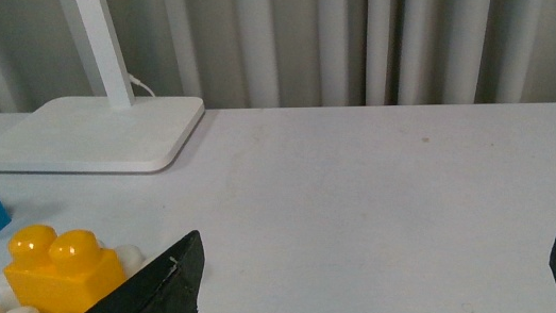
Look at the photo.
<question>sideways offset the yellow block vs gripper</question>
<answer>6.7 inches left</answer>
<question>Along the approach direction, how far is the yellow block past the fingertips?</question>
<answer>3.9 inches</answer>
